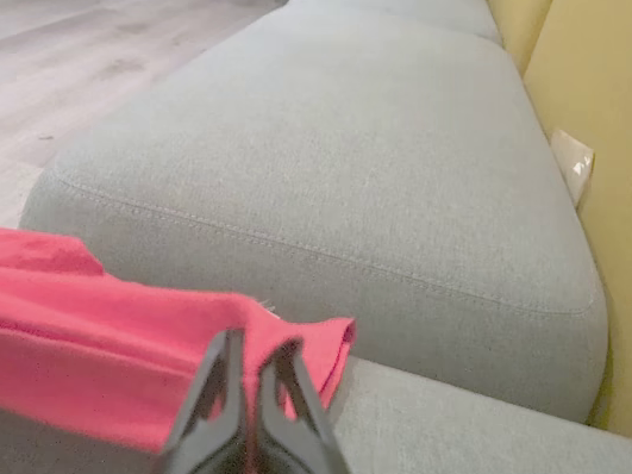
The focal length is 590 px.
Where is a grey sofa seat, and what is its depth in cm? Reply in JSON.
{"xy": [321, 178], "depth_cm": 55.3}
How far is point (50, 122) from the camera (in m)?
1.474
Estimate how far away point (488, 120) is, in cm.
77.3
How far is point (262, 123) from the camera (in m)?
0.626
